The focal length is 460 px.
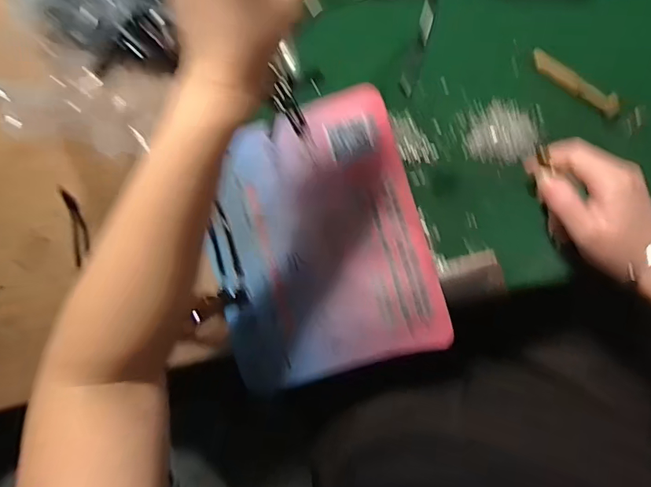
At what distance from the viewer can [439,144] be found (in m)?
0.397

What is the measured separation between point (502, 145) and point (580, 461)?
31.3 cm

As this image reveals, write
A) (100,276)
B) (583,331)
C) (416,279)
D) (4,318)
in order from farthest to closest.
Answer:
(4,318) > (583,331) > (416,279) > (100,276)

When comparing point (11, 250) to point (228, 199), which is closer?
point (228, 199)

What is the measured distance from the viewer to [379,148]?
40.5 centimetres

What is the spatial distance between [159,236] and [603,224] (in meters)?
0.295

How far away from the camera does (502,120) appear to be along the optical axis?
0.385 metres

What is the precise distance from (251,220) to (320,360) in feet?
0.470

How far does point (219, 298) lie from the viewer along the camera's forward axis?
0.441 metres

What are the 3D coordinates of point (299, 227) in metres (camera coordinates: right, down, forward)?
(-0.024, -0.015, 0.422)

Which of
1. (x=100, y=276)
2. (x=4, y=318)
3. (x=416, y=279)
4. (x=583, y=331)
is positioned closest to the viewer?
(x=100, y=276)

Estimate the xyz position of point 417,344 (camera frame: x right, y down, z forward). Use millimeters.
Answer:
(81, 88, 402)

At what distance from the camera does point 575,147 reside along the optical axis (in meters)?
0.331

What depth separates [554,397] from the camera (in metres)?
0.460

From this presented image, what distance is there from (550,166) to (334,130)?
0.604 feet

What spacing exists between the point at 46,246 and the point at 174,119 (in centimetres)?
31.4

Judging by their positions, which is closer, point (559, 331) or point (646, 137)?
point (646, 137)

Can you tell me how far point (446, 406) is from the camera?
1.636 feet

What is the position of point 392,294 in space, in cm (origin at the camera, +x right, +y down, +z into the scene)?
(6.0, 4.4, 40.3)

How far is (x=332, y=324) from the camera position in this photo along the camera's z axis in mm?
417

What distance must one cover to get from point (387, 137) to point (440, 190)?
0.219 feet

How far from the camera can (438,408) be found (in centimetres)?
50.0
